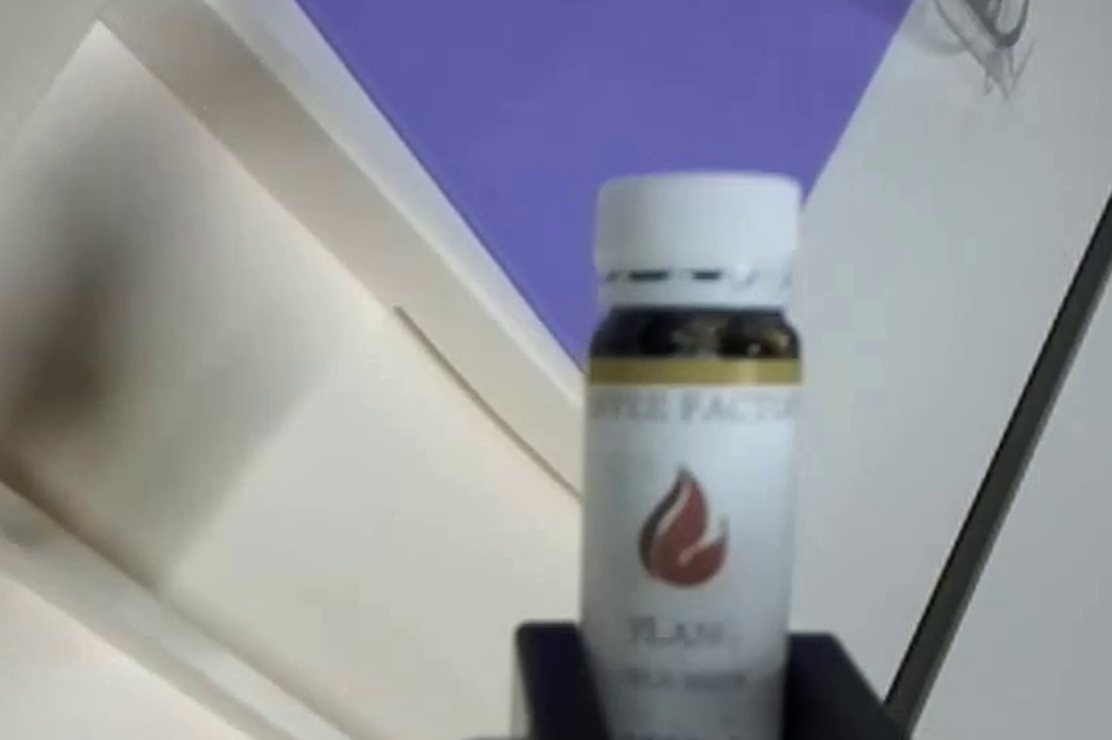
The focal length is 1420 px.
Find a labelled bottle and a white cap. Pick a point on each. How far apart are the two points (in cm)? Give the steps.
Labelled bottle: pixel (692, 372), depth ≈ 14.8 cm
White cap: pixel (692, 227), depth ≈ 14.7 cm
Difference in the image plane ≈ 1.5 cm
Depth difference = 14.8 - 14.7 = 0.1 cm
Straight-line distance = √(difference in the image plane² + depth difference²) = √(1.5² + 0.1²) = 1.5 cm
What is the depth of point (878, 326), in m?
0.425
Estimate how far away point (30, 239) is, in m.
0.240
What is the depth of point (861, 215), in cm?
41.8
